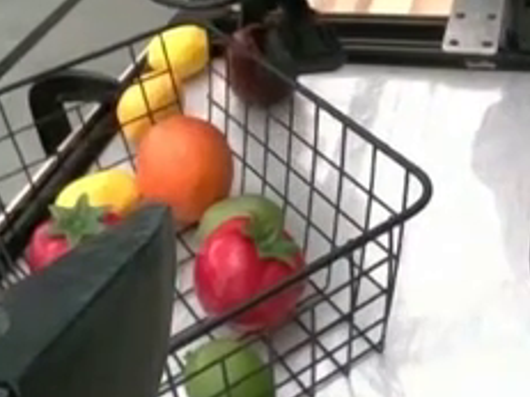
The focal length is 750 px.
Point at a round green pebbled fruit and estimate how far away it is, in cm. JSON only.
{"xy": [235, 395], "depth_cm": 39.3}
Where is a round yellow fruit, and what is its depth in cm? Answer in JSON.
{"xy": [177, 51], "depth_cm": 70.1}
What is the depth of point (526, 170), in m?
0.573
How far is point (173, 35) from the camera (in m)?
0.711
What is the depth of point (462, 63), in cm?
70.0
